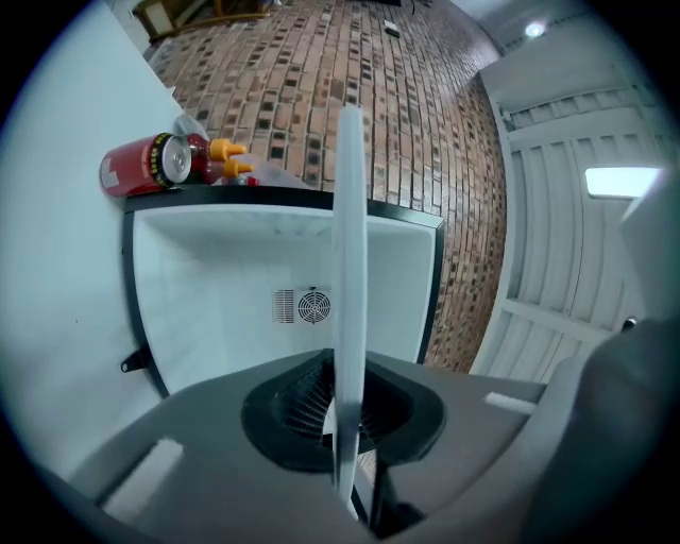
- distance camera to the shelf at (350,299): 7 centimetres.
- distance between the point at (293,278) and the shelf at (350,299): 33 centimetres.
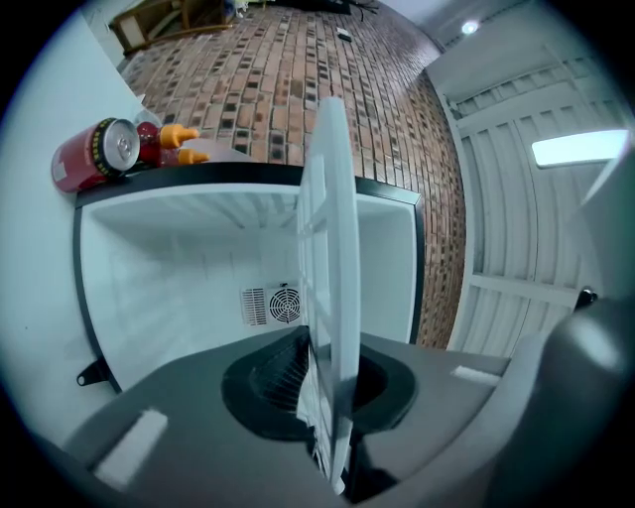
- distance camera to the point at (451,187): 83 centimetres.
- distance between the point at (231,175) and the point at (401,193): 20 centimetres.
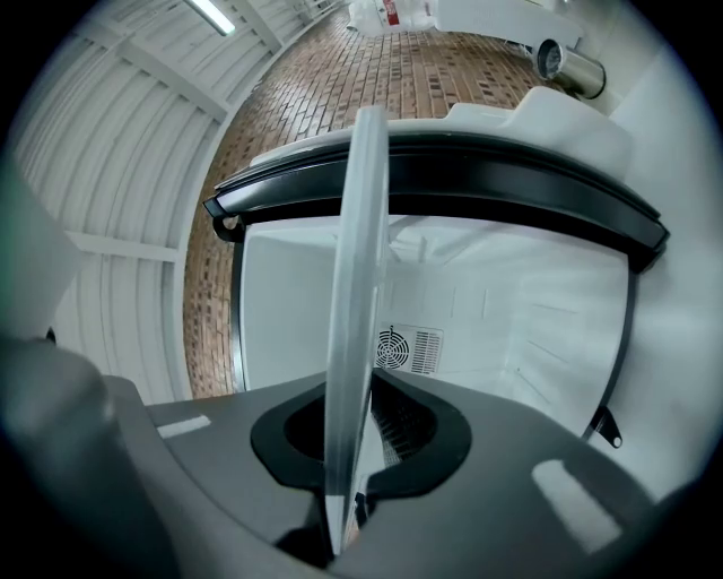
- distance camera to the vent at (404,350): 33 centimetres.
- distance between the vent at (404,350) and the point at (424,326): 6 centimetres.
